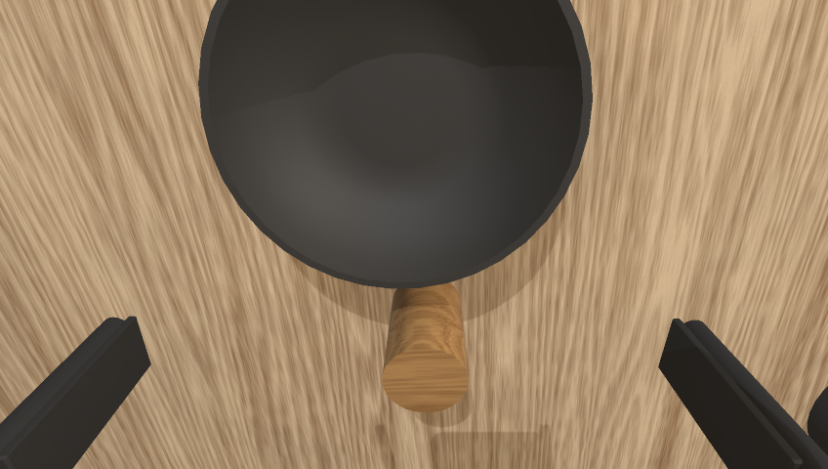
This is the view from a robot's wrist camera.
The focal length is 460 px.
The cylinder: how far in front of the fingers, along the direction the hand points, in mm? 80
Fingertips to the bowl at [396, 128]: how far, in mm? 127
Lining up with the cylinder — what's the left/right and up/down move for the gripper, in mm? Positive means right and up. +6, -68
